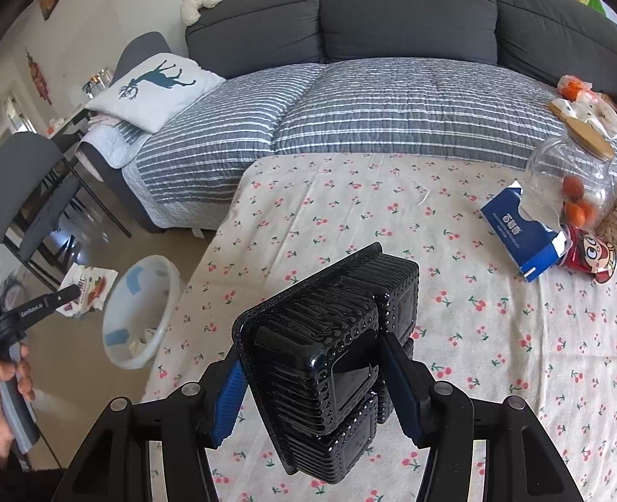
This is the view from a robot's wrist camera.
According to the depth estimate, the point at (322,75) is 64 centimetres from the camera.
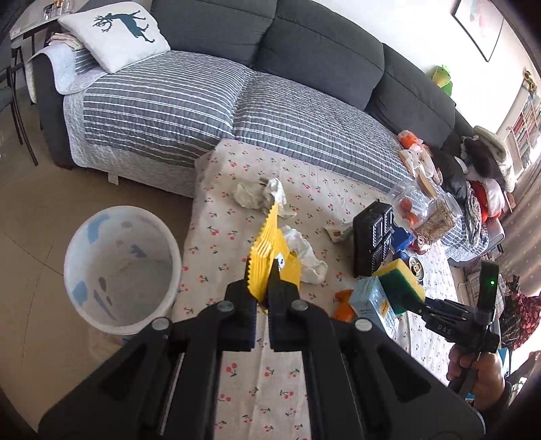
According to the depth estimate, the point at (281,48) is 67 centimetres from the camera.
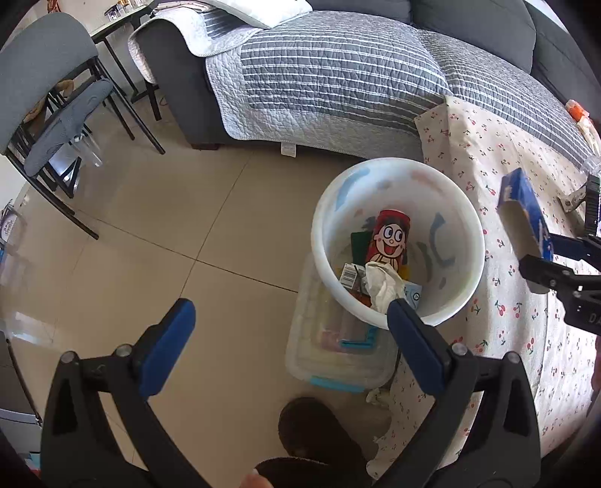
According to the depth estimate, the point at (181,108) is 59 centimetres from the camera.
